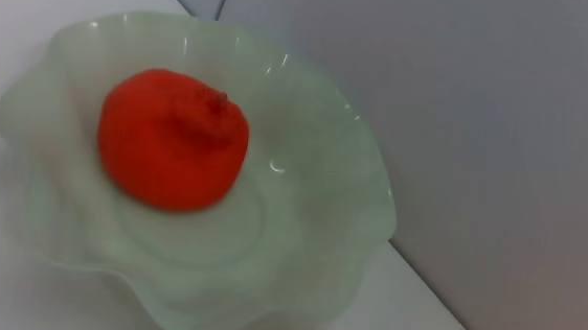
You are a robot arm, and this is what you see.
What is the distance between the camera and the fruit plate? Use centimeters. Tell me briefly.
I'd say 39.8 centimetres.
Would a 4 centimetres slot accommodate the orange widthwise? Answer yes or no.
no
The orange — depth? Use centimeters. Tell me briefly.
It's 34.3 centimetres away.
